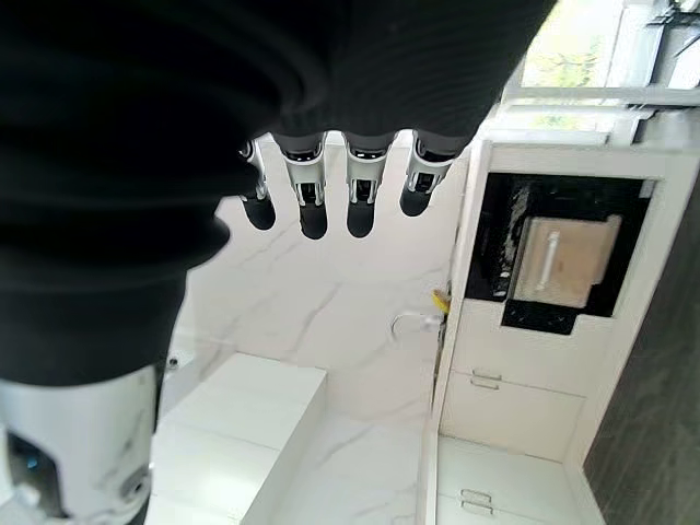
> Which one is closer to the lens, point (461, 291) or point (417, 74), in this image?
point (417, 74)
> Depth reading at point (499, 259)? (Unit: metres)
1.43 m
> Am I right that point (558, 348) is closer to the camera than point (417, 185), or not? Reply YES or NO.
NO
